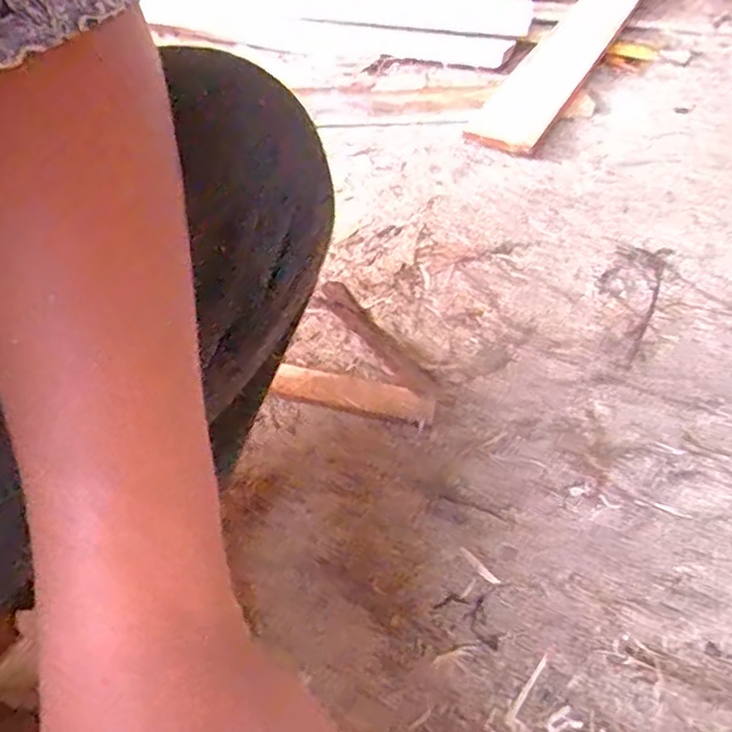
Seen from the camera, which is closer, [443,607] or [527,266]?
[443,607]

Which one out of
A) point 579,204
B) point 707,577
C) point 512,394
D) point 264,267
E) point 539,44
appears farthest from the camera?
point 539,44

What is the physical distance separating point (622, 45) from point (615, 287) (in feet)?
2.393

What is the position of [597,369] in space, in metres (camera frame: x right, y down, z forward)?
(0.277, 0.005, 0.802)

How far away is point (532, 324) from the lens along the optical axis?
84.4cm

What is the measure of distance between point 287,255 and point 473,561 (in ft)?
1.174

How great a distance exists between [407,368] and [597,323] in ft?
0.901

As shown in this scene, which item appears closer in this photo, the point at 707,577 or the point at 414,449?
the point at 707,577

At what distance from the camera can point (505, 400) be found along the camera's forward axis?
2.494ft

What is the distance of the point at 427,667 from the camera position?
525 mm

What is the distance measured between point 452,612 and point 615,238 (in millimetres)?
633

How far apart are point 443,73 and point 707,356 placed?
0.815 meters

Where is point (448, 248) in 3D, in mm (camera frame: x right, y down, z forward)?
(113, -161, 920)

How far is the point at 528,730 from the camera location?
0.490 meters

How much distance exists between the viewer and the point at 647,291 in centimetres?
89.9

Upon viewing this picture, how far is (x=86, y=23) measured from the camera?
0.212 metres

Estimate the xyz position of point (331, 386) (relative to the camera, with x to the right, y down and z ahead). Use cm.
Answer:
(-3.8, 2.3, 73.9)

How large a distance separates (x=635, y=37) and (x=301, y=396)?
1185 mm

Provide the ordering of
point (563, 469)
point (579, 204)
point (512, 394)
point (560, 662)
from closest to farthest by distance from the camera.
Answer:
point (560, 662)
point (563, 469)
point (512, 394)
point (579, 204)

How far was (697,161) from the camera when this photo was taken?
3.651ft

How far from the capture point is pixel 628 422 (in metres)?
0.739

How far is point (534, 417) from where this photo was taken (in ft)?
2.458

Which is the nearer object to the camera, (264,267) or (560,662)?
(264,267)
